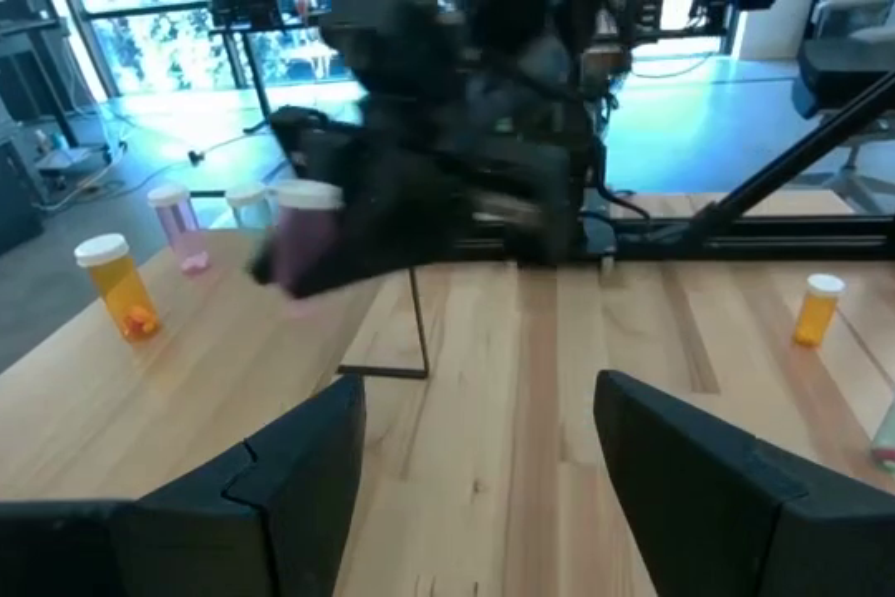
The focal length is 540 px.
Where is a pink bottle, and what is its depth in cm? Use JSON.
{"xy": [168, 198], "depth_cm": 38.7}
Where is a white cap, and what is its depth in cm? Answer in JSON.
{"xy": [105, 247], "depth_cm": 31.9}
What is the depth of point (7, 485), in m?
0.243
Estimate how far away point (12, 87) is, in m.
3.379
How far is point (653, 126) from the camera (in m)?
3.377
